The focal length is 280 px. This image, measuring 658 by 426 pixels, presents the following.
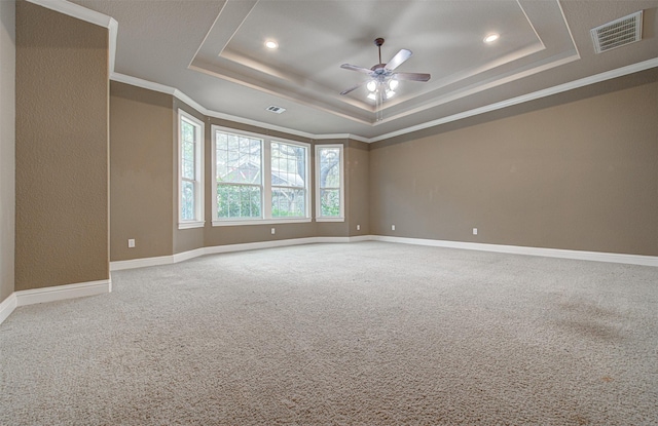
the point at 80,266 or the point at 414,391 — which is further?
the point at 80,266

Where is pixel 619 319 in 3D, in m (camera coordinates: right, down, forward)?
(2.04, 0.75, 1.97)

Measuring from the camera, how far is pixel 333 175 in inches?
279

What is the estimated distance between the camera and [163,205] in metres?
4.25

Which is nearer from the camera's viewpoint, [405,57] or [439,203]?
[405,57]

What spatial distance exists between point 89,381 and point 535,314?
9.03ft

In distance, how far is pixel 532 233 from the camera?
4820 millimetres

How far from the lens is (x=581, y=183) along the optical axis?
14.2 feet

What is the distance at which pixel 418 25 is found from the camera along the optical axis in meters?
3.29

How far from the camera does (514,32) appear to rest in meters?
3.48

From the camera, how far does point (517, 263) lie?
4.07 meters

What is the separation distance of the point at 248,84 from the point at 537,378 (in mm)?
4613

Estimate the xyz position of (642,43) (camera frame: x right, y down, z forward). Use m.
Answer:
(3.75, -2.03, 3.36)

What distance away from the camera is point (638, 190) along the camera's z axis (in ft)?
12.7

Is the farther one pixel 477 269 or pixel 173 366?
pixel 477 269

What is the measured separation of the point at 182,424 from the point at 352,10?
12.1ft

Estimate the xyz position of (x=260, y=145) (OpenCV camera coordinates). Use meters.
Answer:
(-1.48, -1.47, 6.07)

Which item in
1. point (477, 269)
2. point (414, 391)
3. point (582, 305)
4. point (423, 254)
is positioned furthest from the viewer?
point (423, 254)

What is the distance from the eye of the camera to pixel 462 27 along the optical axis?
336cm

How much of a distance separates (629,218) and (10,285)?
276 inches

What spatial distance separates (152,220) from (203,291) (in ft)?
6.69

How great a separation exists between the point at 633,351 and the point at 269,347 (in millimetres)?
1999

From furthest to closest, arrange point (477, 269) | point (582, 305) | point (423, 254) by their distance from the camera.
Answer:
point (423, 254) → point (477, 269) → point (582, 305)
